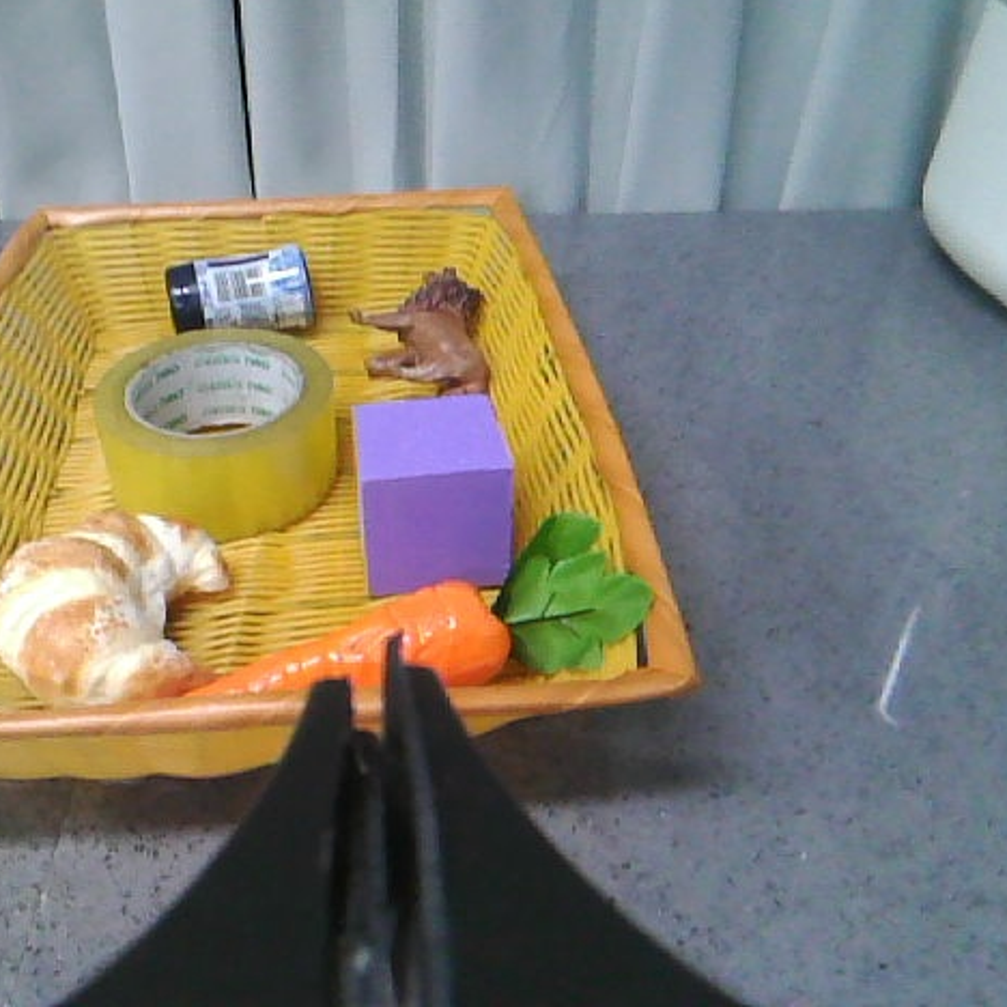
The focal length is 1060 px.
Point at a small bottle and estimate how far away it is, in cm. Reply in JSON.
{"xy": [239, 289], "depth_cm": 58.5}
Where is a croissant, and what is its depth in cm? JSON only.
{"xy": [102, 601], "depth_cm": 37.5}
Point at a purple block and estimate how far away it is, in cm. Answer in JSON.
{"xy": [433, 491], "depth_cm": 41.1}
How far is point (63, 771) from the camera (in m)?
0.350
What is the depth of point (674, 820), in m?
0.370
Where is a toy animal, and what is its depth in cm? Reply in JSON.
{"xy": [422, 334], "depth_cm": 56.3}
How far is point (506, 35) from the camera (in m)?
0.701
